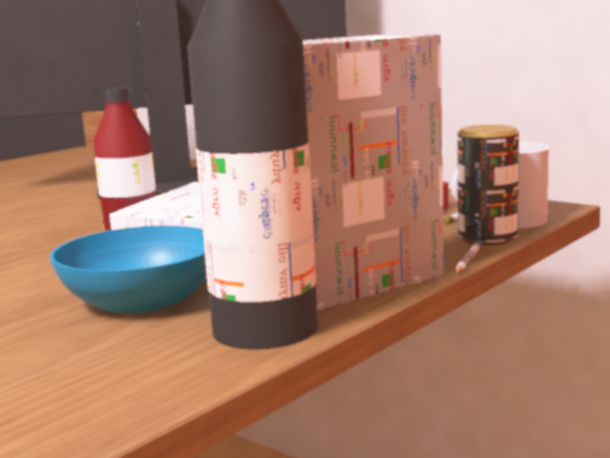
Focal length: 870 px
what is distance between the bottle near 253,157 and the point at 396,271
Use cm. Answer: 22.0
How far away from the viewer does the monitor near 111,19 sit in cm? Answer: 126.0
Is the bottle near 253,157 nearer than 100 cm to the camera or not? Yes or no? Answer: yes
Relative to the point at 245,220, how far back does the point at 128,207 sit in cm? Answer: 27.3
